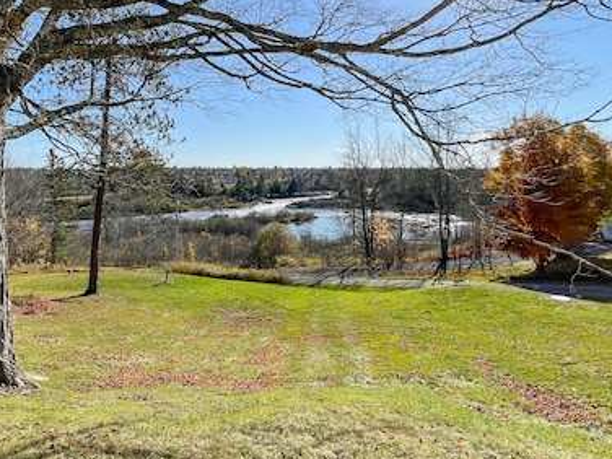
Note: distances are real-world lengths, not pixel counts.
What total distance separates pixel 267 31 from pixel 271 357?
7.80 m

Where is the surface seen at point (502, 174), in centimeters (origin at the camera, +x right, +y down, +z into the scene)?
(180, -52, 459)

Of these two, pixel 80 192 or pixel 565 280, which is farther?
pixel 565 280

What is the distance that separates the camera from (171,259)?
3520cm

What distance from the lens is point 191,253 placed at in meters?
37.1

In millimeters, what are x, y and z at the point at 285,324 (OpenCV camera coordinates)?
(-643, 2756, 14736)

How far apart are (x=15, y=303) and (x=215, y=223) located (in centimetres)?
2929

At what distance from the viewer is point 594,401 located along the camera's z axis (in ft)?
24.3

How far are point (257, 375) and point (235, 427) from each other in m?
4.77

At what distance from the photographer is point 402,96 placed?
3.84 m

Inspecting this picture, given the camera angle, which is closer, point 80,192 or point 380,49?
point 380,49

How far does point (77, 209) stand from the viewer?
19760mm

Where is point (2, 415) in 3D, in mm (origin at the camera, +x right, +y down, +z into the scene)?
(-2110, 1278, 3383)

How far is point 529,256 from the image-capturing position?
21638 millimetres

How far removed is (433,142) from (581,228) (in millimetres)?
17877

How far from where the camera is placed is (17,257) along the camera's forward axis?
29.4m

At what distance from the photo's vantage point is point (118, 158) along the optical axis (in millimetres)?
7169

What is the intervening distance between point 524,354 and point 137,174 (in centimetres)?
881

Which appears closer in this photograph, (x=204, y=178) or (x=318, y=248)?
(x=204, y=178)

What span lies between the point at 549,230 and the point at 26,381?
18.6 metres

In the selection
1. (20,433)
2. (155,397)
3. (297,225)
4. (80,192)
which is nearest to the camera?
(20,433)

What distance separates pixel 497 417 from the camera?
18.8ft

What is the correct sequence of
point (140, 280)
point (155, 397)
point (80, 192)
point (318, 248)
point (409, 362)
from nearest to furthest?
point (155, 397), point (409, 362), point (80, 192), point (140, 280), point (318, 248)
